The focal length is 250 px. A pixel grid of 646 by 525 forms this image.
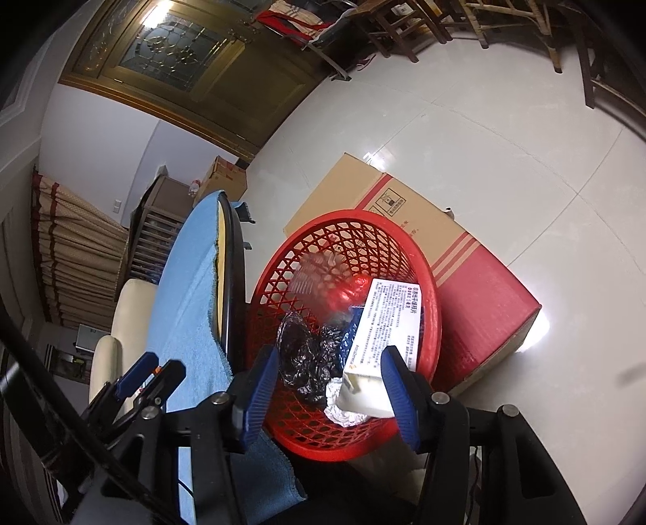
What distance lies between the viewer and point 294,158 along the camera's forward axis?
167.8 centimetres

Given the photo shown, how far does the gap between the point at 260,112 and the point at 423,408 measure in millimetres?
2770

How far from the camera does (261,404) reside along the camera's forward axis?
0.286 ft

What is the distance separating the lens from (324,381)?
0.261 metres

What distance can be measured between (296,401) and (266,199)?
5.789ft

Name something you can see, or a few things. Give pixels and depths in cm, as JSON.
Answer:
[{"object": "carton", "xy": [384, 327], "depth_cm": 16.6}, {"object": "basket", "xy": [343, 226], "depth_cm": 25.8}, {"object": "blurred cup", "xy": [319, 275], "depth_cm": 32.9}]

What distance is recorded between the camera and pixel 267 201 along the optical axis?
69.61 inches

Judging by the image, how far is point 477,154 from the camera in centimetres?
70.7

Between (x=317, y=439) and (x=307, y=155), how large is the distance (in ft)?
5.607

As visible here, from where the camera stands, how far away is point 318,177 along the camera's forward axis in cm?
137.4

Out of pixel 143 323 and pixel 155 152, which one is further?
pixel 155 152

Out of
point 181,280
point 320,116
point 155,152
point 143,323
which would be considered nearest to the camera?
point 181,280

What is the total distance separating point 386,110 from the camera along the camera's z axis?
3.663 ft

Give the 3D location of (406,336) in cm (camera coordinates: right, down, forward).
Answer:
(5.3, 3.5, 15.7)

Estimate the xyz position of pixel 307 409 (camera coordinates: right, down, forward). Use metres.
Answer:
(-0.024, 0.146, 0.264)

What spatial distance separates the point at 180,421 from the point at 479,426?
104mm

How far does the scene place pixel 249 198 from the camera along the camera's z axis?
2.041 metres

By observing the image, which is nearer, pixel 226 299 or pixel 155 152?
pixel 226 299
